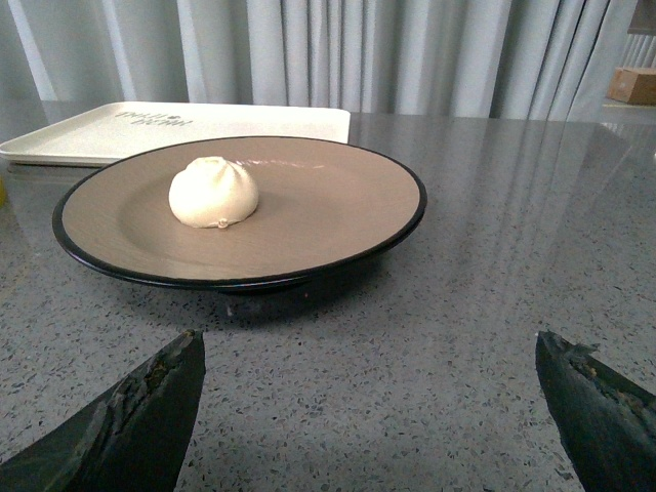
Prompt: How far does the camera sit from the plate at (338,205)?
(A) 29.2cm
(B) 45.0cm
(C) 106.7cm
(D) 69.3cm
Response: (A)

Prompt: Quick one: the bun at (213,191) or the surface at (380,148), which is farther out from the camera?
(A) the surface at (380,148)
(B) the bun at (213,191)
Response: (A)

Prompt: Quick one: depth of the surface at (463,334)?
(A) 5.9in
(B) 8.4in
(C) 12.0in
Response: (B)

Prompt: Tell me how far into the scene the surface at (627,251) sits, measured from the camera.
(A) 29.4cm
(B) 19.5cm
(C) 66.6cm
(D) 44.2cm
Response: (A)

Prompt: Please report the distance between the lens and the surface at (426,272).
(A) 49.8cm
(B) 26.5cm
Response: (B)

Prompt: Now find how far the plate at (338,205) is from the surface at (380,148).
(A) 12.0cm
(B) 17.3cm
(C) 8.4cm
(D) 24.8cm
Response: (D)

